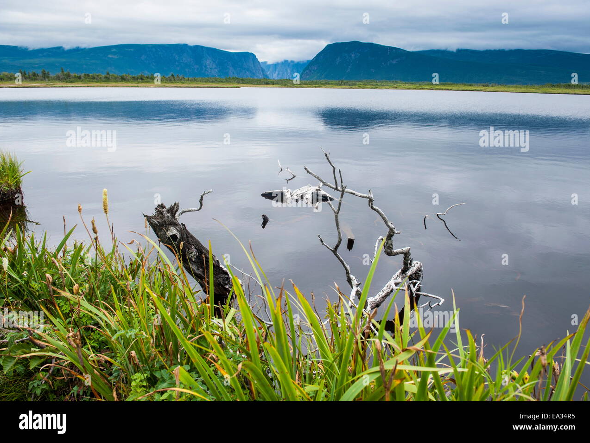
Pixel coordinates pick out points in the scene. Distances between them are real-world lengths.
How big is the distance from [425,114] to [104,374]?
78927mm

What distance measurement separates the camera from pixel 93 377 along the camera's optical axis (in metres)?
3.51

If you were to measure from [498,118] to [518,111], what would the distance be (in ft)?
63.1

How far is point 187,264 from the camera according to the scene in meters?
9.08

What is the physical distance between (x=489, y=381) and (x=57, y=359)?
4244mm

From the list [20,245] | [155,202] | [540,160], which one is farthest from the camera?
[540,160]

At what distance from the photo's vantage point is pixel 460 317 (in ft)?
31.2

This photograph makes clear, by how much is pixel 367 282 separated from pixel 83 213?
17.8 m

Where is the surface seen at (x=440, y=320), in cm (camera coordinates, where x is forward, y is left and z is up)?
(851, -320, -218)

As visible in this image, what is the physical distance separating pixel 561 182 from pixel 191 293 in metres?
28.3

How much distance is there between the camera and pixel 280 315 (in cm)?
276

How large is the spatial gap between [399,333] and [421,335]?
0.43 metres

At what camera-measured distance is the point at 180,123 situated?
54433mm

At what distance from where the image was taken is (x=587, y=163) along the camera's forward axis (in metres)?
30.3

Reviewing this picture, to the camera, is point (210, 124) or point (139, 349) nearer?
point (139, 349)

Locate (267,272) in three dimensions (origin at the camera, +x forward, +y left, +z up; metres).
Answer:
(11.89, 0.85, -1.56)

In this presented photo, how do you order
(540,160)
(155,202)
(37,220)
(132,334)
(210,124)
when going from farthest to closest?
(210,124) > (540,160) > (155,202) > (37,220) > (132,334)

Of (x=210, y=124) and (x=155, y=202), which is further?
(x=210, y=124)

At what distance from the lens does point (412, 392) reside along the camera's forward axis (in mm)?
2899

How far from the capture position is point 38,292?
5015 millimetres

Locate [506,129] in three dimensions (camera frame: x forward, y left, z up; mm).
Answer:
(51376, -28217, 12311)

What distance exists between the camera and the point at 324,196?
1690cm

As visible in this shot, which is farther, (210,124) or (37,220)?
(210,124)
